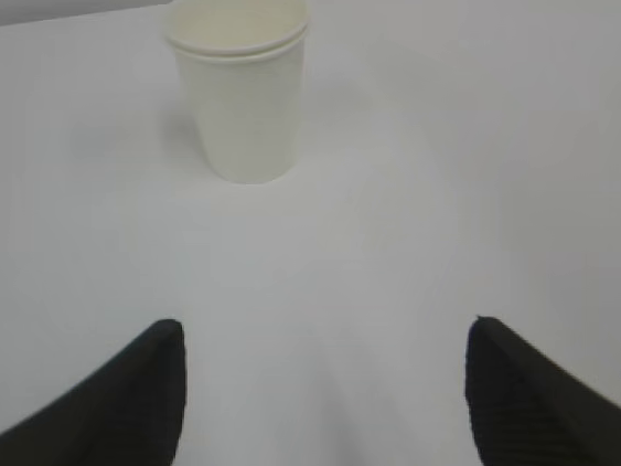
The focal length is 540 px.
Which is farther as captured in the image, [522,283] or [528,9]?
[528,9]

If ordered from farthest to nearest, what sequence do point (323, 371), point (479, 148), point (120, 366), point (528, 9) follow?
point (528, 9) → point (479, 148) → point (323, 371) → point (120, 366)

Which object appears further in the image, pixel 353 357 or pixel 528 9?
pixel 528 9

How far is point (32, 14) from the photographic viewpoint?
1.535 feet

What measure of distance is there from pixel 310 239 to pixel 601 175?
0.579 feet

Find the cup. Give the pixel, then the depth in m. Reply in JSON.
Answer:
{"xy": [245, 89], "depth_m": 0.262}

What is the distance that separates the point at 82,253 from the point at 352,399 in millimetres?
152

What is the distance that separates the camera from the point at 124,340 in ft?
0.783

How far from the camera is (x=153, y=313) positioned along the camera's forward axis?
0.249m

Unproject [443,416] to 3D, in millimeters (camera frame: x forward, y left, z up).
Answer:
(214, -52, -71)

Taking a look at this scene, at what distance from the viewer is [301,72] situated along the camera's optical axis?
0.927 ft

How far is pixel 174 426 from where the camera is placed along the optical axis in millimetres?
108

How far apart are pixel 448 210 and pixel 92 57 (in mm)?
291

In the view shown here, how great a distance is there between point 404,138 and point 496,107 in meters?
0.075

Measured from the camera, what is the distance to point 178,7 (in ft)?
0.887

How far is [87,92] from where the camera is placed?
378 mm

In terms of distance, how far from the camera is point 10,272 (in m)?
0.265

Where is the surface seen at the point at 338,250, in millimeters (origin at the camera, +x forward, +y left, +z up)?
(275, -14, -9)
